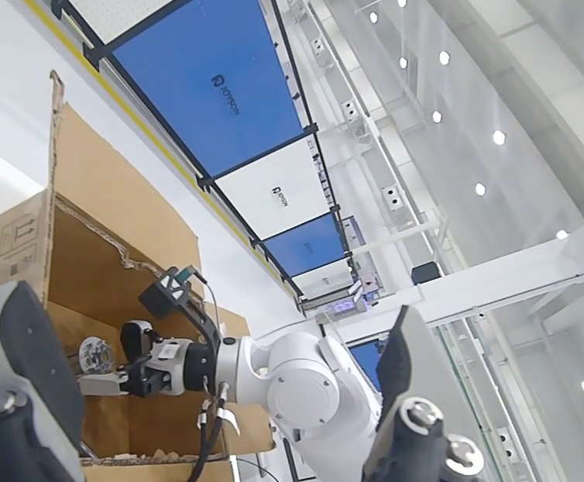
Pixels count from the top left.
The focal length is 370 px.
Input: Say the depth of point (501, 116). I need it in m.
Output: 5.48
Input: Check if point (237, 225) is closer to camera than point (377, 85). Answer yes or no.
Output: yes
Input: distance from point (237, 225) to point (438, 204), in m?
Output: 3.67
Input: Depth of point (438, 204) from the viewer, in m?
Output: 6.39
